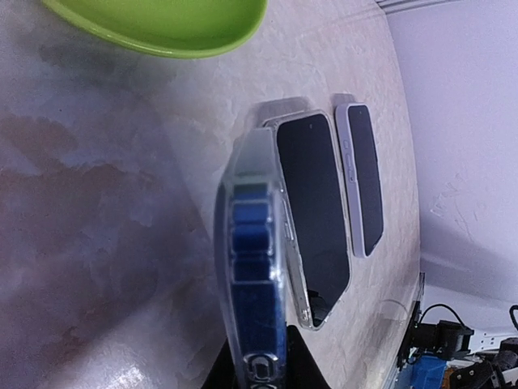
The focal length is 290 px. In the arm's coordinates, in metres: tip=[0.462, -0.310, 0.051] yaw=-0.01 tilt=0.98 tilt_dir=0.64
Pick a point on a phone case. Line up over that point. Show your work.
Phone case: pixel (252, 268)
Going straight down, the gripper lands at: (192, 311)
Offset right in the image: about -0.032 m (measured parallel to the ground, though from here the point appears right of the landing spot)
Offset up in the image: about 0.033 m
Image right, in the arm's axes = (cos(yaw), sin(yaw)) = (cos(-0.01), sin(-0.01)) = (1.000, -0.010)
Image up, in the arm's axes = (-sin(yaw), cos(yaw)) = (0.010, 1.000)
Move = offset right * image right + offset up * image up = -0.032 * (1.000, -0.010) + 0.033 * (0.010, 1.000) = (-0.032, 0.033) m
New position = tip + move = (0.462, -0.310) + (-0.032, 0.033) = (0.430, -0.277) m
Length of the move = sqrt((-0.032)^2 + 0.033^2) = 0.046 m
Lined up before the move (within 0.02 m)? 0.046 >= 0.02, so no
